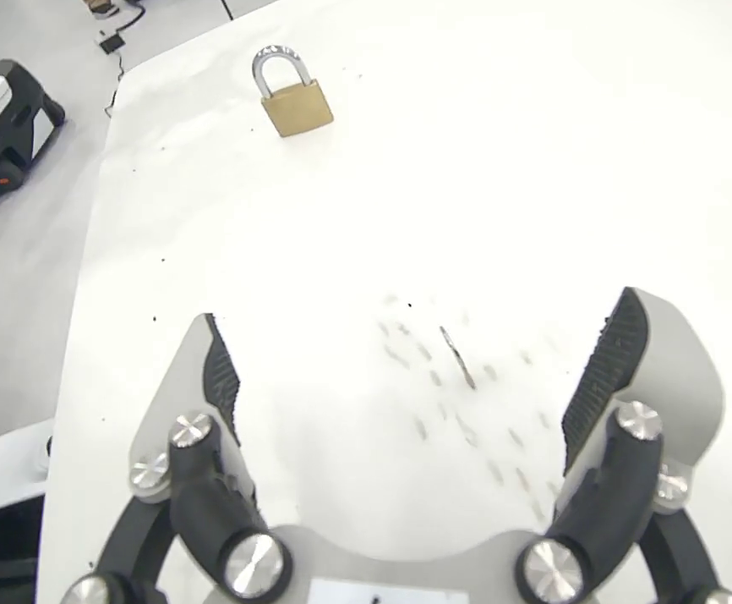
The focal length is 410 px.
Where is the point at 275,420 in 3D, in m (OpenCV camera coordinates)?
(-0.042, 0.056, 0.196)

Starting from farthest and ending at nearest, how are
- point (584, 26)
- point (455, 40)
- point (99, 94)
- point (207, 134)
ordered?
point (99, 94), point (207, 134), point (455, 40), point (584, 26)

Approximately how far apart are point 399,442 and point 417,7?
1.267ft

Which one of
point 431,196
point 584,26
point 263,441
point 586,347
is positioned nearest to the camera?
point 586,347

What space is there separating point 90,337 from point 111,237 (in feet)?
0.30

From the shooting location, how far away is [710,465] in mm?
133

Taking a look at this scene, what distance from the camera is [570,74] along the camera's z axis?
258 mm

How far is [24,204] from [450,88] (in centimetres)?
233.3

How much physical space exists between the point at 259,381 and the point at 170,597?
0.325ft

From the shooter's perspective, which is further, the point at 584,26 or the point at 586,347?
the point at 584,26

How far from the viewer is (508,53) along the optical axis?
28.8 cm

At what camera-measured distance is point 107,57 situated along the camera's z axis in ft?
8.12

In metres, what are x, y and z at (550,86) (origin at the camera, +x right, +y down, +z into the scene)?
(0.123, -0.143, 0.256)

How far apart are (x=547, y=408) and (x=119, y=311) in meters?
0.27

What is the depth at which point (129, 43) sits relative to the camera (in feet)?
8.02

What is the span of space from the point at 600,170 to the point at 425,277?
0.11 m

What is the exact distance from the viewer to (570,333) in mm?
171

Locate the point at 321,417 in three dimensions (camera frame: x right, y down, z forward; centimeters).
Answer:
(-1.9, 5.3, 18.8)

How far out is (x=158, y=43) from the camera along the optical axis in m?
2.31

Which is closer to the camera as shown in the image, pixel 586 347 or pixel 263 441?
pixel 586 347

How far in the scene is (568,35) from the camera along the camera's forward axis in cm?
28.0

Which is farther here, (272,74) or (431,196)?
(272,74)

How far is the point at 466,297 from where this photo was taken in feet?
0.64
